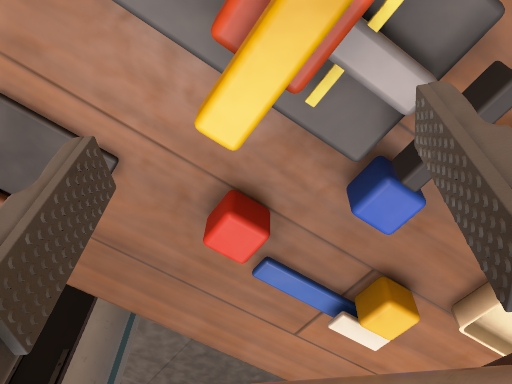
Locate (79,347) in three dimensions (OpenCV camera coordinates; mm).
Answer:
(-291, 256, 714)

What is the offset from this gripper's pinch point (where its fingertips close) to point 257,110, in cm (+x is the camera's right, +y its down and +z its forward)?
(0.2, -2.3, 6.8)

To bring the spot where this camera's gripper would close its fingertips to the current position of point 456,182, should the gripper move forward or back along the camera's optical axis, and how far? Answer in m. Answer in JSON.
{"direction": "back", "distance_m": 0.038}

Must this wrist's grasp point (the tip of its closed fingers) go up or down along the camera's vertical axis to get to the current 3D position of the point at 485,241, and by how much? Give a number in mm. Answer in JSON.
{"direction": "down", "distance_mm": 28}

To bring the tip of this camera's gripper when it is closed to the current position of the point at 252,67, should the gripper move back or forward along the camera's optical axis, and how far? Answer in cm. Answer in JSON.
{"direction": "forward", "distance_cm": 5.6}

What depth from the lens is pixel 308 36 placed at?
192 mm

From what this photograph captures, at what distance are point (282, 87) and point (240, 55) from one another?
2.5 cm

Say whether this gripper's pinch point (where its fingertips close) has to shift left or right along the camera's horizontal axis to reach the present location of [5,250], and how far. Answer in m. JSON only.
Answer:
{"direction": "left", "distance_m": 0.057}

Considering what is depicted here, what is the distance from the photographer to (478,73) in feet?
1.042

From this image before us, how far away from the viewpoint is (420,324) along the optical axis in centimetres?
48.1

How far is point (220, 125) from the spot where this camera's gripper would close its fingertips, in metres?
0.077

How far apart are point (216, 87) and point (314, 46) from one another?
0.051 metres

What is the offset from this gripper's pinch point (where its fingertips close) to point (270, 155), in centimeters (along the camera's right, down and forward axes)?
(1.3, -1.3, 21.8)

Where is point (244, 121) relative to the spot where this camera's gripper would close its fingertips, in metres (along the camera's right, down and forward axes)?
(-0.005, -0.018, 0.072)

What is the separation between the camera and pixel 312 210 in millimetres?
394

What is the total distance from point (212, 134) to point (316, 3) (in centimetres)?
7.9

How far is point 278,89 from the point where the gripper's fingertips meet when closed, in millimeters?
71

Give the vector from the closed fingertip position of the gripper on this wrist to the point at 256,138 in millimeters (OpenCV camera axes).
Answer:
(1, -27, 209)

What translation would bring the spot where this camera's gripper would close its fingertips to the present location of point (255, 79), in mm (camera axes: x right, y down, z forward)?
(1, -36, 59)

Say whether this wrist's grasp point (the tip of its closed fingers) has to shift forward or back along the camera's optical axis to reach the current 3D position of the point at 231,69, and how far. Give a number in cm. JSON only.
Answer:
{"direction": "forward", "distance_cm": 5.9}
